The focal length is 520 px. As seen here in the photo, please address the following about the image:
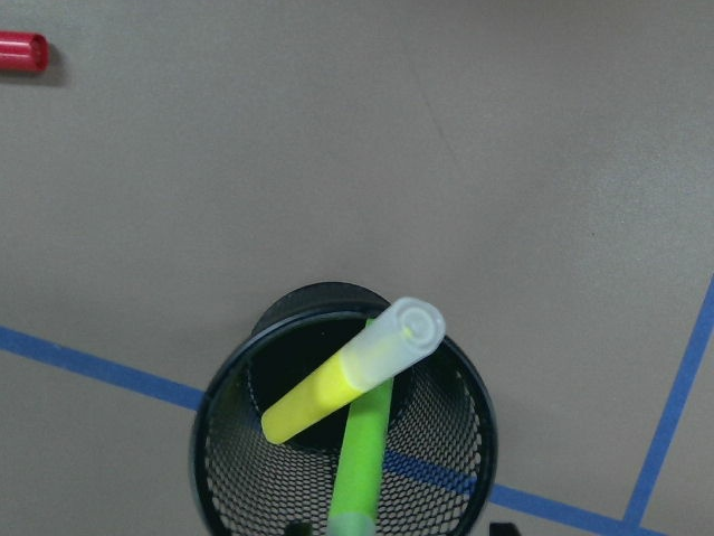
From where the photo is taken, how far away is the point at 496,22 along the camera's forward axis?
24.2cm

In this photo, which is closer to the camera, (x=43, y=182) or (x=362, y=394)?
(x=362, y=394)

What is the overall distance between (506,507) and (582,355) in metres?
0.085

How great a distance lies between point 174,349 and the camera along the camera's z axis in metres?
0.238

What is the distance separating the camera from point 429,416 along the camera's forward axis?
0.214 meters

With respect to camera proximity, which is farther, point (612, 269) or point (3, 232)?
point (612, 269)

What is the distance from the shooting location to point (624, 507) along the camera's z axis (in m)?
0.264

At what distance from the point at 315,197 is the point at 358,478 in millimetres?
132

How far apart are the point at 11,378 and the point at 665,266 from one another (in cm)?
31.5

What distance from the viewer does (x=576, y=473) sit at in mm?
261

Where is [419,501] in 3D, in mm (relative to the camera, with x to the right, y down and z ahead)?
(22, 83, 184)

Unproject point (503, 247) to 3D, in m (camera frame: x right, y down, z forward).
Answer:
(0.071, -0.010, 0.249)

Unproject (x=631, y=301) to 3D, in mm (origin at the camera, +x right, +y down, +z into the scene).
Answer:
(137, 17, 258)

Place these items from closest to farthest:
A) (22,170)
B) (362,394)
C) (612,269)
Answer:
(362,394) → (22,170) → (612,269)

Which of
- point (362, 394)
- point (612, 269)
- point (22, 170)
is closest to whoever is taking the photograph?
point (362, 394)

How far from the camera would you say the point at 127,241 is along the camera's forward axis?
23.3cm

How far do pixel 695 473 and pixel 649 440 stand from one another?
0.033m

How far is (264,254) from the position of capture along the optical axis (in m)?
0.239

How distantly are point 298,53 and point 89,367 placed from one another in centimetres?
17.2

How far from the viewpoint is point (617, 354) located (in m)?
0.259

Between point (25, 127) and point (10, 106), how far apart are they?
0.010m

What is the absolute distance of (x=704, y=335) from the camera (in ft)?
0.861
